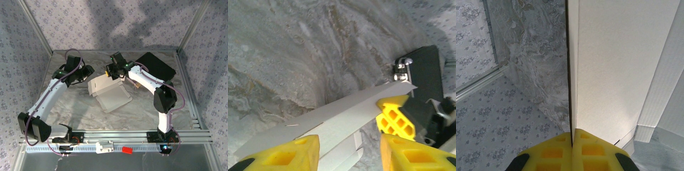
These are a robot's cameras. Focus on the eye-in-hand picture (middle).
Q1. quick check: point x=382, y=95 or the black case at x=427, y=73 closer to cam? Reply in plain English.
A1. The nearer one is point x=382, y=95.

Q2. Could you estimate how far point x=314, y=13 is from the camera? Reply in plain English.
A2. Somewhere near 32.3 cm.

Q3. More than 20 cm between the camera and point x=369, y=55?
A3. yes

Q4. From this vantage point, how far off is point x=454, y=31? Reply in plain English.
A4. 57.4 cm or so.

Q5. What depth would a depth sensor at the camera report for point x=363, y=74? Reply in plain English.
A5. It's about 41.4 cm away.

